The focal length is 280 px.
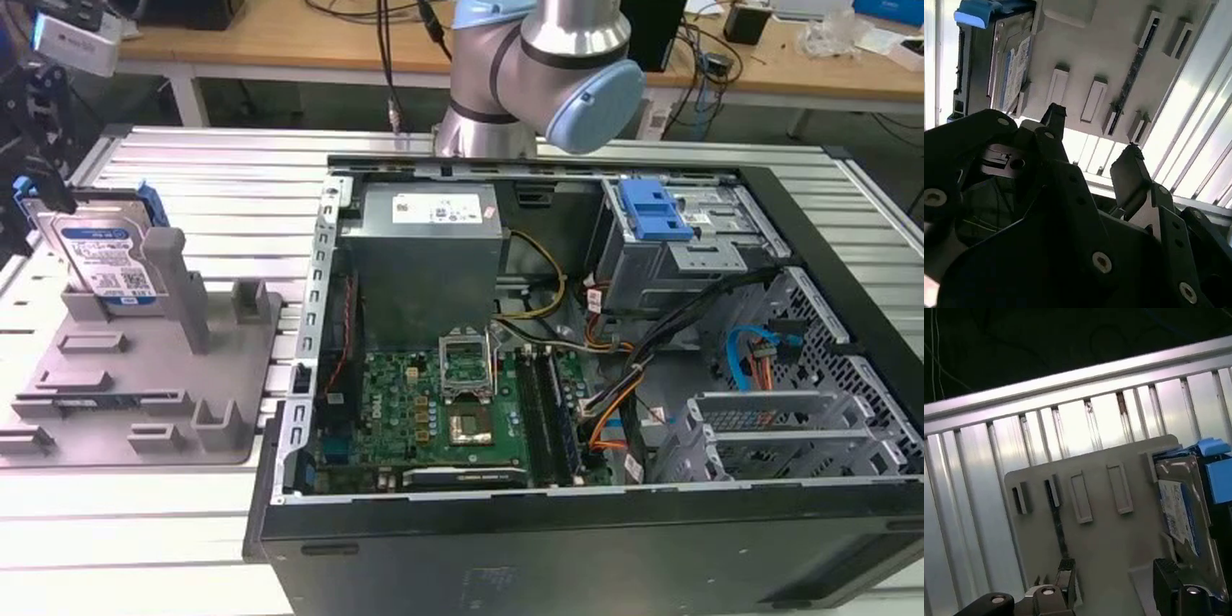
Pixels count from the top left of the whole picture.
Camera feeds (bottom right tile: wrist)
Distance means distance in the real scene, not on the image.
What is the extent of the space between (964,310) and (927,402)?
41.7 cm

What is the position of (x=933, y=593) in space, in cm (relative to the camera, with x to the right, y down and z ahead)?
(-17.0, 15.5, 34.0)

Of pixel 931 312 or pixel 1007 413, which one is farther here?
pixel 931 312

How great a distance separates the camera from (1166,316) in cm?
115.2

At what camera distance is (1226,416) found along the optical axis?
1.082ft

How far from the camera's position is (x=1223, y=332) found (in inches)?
44.99

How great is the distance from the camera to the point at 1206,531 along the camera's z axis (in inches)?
7.16

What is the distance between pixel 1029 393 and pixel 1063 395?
1.65 inches

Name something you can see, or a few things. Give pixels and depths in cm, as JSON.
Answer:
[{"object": "disk", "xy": [1184, 502], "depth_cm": 21.8}, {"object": "fixture", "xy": [1092, 467], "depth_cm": 32.5}]

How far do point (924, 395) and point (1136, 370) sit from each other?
3.749ft

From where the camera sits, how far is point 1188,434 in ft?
1.079

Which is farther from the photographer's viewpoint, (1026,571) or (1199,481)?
(1026,571)

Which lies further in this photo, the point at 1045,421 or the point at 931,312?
the point at 931,312

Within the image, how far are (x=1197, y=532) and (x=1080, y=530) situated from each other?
153 mm

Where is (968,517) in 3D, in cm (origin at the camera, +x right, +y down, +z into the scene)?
(-12.9, 6.6, 34.0)

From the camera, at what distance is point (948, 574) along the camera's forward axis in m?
0.339

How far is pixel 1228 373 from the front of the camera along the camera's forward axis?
0.328m

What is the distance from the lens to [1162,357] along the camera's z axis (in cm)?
33.2
